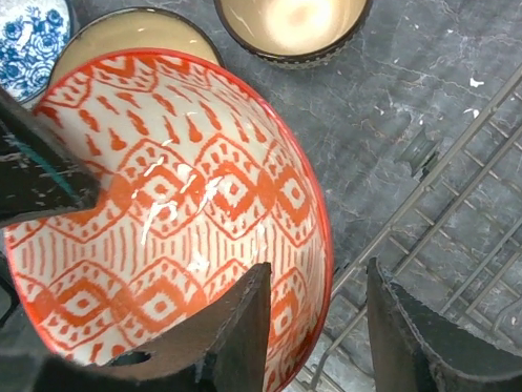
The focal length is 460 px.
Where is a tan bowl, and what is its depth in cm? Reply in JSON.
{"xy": [131, 27], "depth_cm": 32.2}
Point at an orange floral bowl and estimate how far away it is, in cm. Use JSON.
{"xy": [209, 209], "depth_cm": 17.9}
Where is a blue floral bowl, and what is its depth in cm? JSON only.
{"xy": [2, 4], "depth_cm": 35.9}
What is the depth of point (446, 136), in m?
0.35
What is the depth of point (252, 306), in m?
0.10
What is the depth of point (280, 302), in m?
0.17
